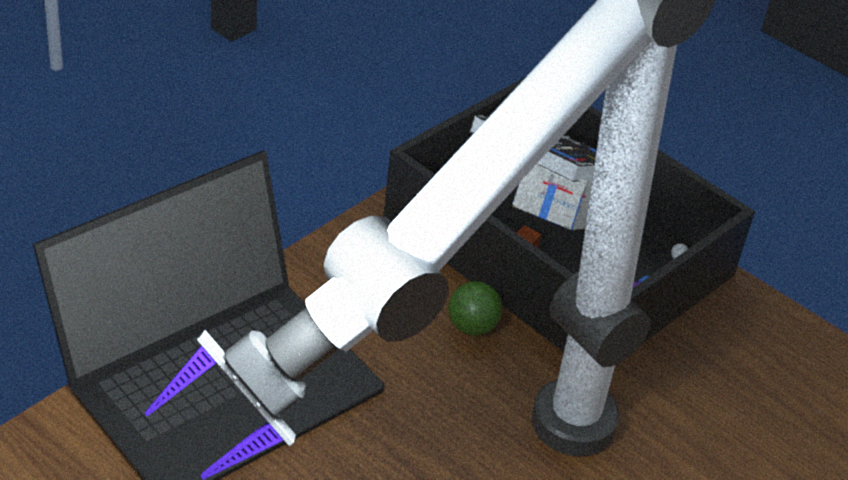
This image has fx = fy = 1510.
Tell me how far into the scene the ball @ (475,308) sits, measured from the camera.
6.3 ft
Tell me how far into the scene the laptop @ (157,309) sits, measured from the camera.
6.1 ft
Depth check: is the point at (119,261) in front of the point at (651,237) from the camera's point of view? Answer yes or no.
yes
